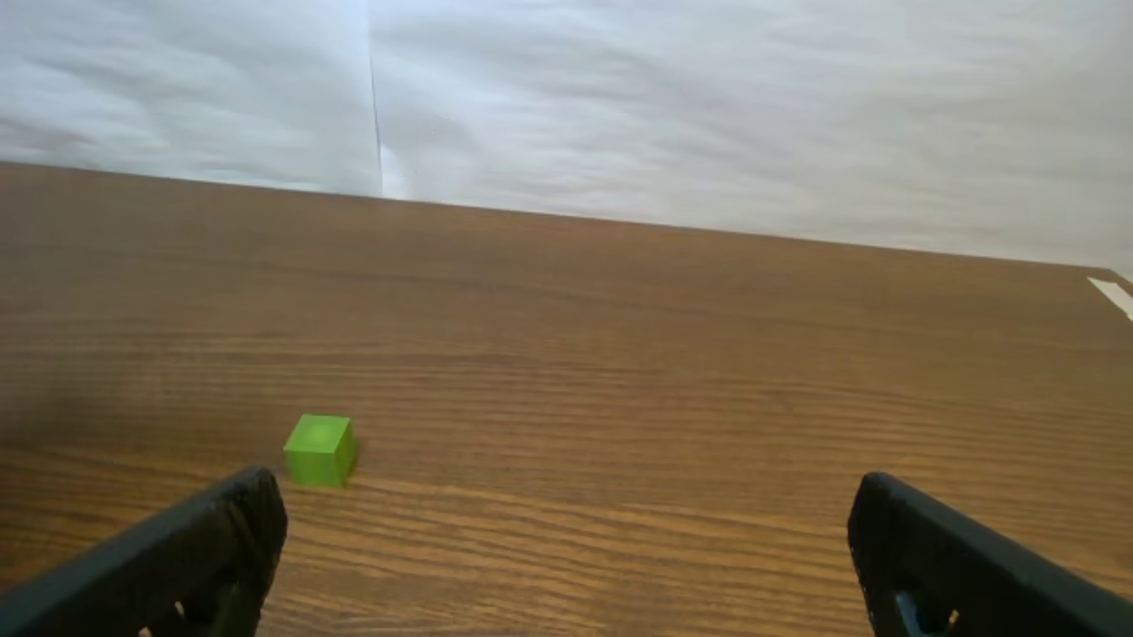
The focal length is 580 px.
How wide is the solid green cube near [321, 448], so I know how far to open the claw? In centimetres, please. I'd put it at 3.5 cm.
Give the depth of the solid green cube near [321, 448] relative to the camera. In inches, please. The depth is 11.7 in.
